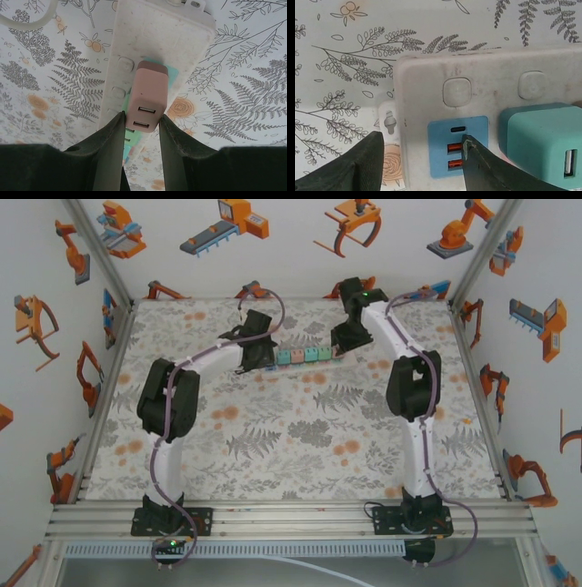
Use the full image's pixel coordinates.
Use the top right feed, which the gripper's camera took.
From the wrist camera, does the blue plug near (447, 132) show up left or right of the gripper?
right
